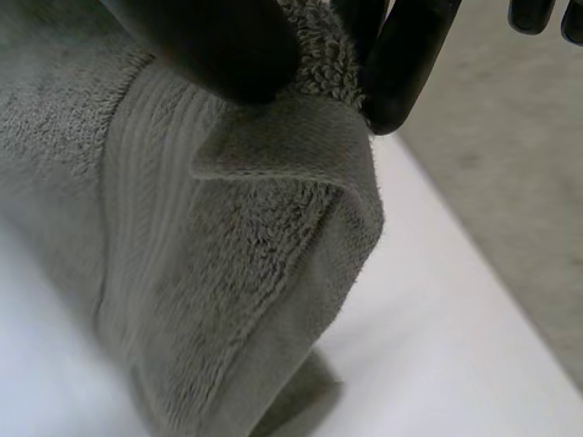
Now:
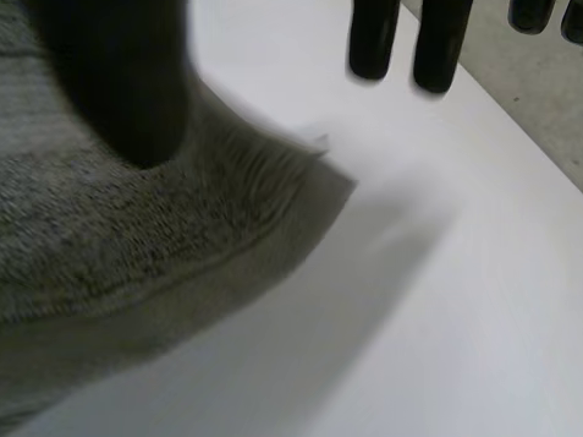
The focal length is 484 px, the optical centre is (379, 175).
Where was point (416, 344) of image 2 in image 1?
out of view
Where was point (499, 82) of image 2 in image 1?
[507, 272]
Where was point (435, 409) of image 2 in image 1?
out of view
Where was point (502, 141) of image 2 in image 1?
[497, 329]
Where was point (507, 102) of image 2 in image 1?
[513, 288]
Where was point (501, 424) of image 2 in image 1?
out of view
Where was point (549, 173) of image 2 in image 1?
[536, 357]
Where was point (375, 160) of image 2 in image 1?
[384, 365]
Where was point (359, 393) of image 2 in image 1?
out of view
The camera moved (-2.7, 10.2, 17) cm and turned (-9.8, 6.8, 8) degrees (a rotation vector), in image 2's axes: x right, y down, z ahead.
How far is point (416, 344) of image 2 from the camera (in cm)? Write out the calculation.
Same point in image 1: out of view, so can't triangulate
Estimated depth ≈ 19.4 cm
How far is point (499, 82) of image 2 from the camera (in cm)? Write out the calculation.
Same point in image 1: (507, 272)
Lens distortion: small
Without the rotation = (507, 272) rotated by (9.8, -6.8, -8) degrees = (452, 173)
Parallax in y = 173 - 82 = 91 px
Pixels from centre = 173 - 175 = -2 px
Depth = (focal length · move down - pixels from centre · move ahead) / parallax = (484 · 10.2 - (-2) · 17) / 91 = (4936.8 - (-34)) / 91 = 4970.8 / 91 = 54.6 cm
